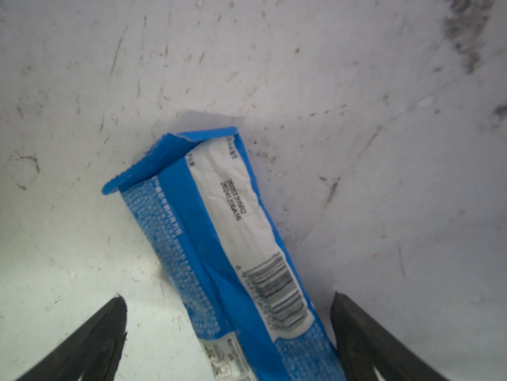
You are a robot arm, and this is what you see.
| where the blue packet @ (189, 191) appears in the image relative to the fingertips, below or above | above |
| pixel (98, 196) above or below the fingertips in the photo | above |
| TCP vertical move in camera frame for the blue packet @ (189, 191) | up |
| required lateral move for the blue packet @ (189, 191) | left |
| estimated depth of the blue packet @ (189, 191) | 3 inches |
